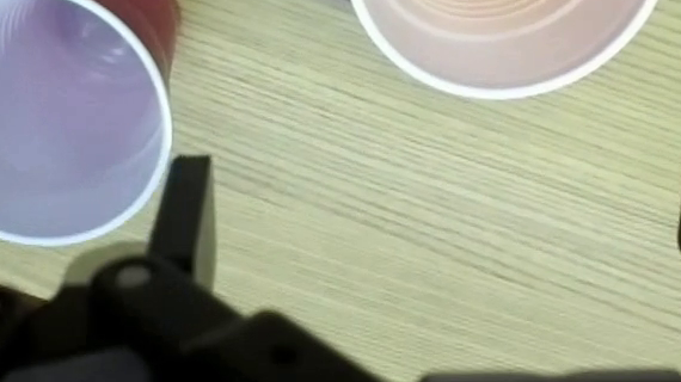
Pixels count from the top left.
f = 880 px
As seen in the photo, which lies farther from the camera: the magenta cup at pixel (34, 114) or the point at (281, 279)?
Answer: The point at (281, 279).
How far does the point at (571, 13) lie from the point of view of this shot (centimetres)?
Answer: 28.7 cm.
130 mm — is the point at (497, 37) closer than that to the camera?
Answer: No.
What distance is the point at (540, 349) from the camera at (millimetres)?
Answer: 459 mm.
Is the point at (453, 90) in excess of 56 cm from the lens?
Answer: No.
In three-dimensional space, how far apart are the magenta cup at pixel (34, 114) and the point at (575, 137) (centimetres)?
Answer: 23.6 cm.
